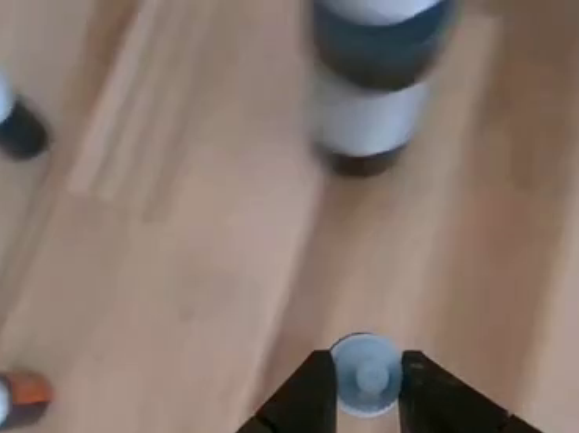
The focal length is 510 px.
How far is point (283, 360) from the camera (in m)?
0.17
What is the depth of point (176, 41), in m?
0.19
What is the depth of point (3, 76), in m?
0.19
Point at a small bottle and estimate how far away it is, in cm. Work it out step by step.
Pixel: (363, 377)
Edges: (363, 334), (372, 416)
Span in the image = √((372 − 363)² + (416 − 334)²) = 82 px
Physical span ≈ 1.7 cm
Distance = focal length × physical span / span in the image = 510 × 1.7 / 82 = 10.6 cm
